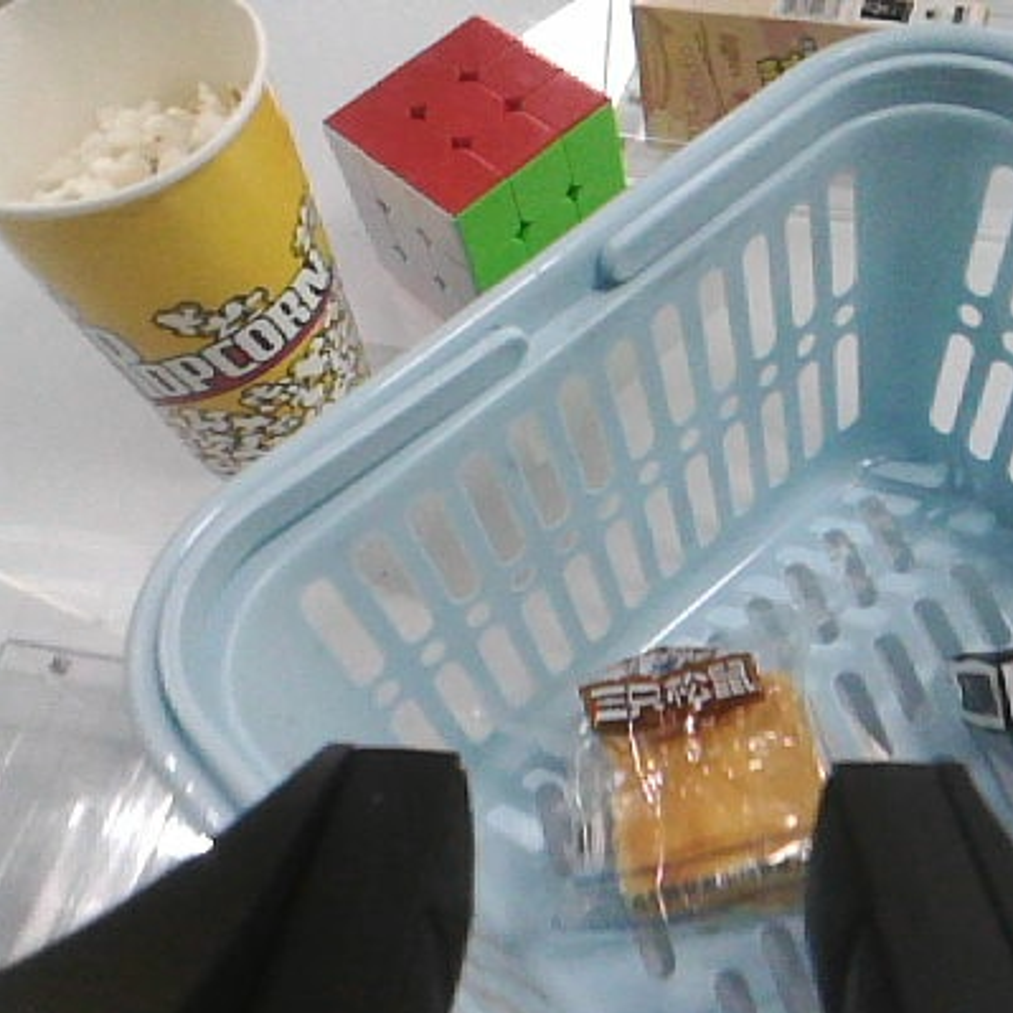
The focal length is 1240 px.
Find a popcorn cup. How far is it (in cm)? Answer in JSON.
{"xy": [194, 272], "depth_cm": 43.2}
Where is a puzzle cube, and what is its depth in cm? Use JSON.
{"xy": [476, 153], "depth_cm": 51.1}
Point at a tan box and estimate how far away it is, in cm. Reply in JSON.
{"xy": [707, 52], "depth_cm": 56.2}
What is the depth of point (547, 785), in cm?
46.2
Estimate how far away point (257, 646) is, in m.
0.322
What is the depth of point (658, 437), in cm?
41.4
